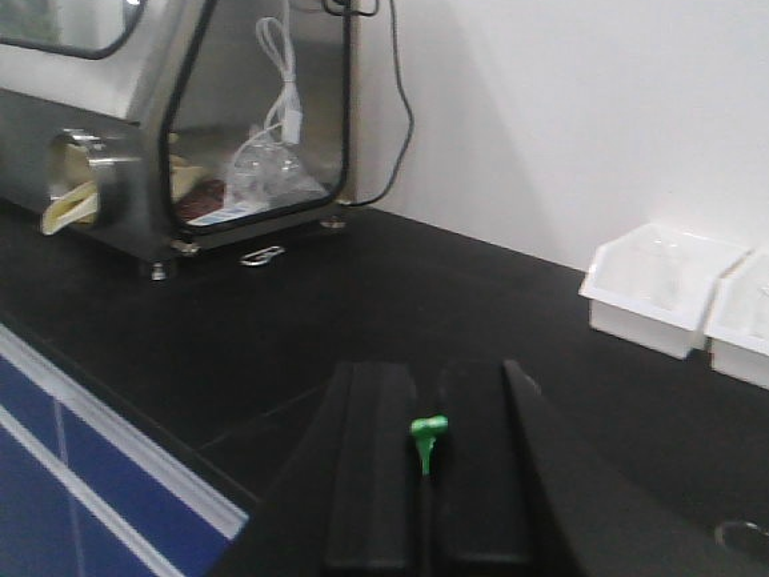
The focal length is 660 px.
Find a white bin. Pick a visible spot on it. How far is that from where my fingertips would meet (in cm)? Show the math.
Where the fingertips would meet: at (425, 400), depth ≈ 12.0 cm
White bin: at (649, 283), depth ≈ 97.4 cm
Forward = object depth - fingertip depth = 97.4 - 12.0 = 85.4 cm
Right of the fingertips ≈ 33.1 cm
Down from the fingertips ≈ 4.0 cm
Distance = √(forward² + right² + down²) = √(85.4² + 33.1² + 4.0²) = 91.7 cm
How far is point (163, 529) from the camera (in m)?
0.695
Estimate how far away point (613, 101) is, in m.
1.055
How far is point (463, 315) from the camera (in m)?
0.939
